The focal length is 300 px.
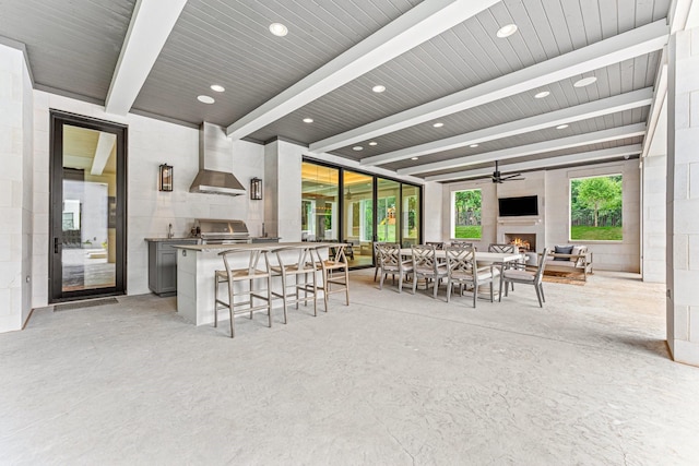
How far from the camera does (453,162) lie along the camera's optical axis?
26.4 feet

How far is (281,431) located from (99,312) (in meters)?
3.66

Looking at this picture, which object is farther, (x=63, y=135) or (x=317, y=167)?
(x=317, y=167)

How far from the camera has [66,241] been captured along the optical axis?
4.40 m

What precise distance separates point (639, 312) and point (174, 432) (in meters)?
5.44

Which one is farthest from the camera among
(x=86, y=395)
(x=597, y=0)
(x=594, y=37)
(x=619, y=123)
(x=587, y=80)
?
(x=619, y=123)

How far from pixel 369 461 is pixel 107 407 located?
1626 mm

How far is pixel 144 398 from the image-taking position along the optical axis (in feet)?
6.29

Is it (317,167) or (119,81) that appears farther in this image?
(317,167)

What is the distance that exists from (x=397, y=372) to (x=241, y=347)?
145cm

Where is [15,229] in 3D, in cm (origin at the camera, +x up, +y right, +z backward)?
(4, -362, -325)

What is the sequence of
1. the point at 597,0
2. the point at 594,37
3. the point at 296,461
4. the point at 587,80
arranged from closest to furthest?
1. the point at 296,461
2. the point at 597,0
3. the point at 594,37
4. the point at 587,80

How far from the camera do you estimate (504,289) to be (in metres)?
5.50

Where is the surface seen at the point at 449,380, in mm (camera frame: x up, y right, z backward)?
(-1075, 729, -2182)

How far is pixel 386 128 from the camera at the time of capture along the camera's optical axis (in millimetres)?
5367

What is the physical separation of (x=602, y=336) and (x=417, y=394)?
2443mm

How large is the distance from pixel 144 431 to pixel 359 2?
349 cm

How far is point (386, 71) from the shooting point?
381 cm

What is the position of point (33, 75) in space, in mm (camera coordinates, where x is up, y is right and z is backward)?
(2037, -4096, -3875)

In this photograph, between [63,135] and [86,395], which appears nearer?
[86,395]

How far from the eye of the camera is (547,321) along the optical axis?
11.9 feet

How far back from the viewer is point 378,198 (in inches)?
353

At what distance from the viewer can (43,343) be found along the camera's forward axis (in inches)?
112
